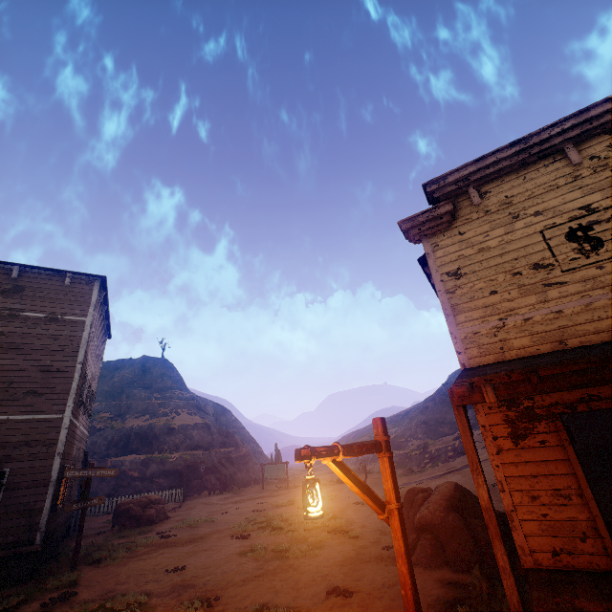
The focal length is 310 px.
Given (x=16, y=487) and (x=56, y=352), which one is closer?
(x=16, y=487)

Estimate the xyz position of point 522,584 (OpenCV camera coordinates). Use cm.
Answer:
(460, 592, 650)

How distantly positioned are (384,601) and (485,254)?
779 centimetres

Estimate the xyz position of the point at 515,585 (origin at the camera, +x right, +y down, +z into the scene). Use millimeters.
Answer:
(2521, 3360, 3676)

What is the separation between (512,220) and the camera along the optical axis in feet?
22.2

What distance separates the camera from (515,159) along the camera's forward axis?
22.8 ft

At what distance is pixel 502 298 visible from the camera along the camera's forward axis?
6.39 metres

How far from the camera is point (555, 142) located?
662 cm

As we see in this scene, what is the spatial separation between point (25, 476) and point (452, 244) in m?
15.4

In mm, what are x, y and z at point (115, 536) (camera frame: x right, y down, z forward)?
(-9084, 10996, 14570)

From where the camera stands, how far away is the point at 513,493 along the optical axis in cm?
533

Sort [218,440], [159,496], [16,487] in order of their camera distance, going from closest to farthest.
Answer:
[16,487] < [159,496] < [218,440]

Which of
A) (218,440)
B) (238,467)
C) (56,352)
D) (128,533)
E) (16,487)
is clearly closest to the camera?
(16,487)

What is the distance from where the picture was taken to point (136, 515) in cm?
1691

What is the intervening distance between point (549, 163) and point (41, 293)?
58.7 ft

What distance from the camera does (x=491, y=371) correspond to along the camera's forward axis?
14.4 ft

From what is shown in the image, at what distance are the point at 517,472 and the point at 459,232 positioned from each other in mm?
5066

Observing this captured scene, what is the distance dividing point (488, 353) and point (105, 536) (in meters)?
19.3

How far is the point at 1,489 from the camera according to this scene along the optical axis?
10148 millimetres

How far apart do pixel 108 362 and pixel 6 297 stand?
1961 inches

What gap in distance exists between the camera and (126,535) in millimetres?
14789

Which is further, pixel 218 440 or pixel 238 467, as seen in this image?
pixel 218 440
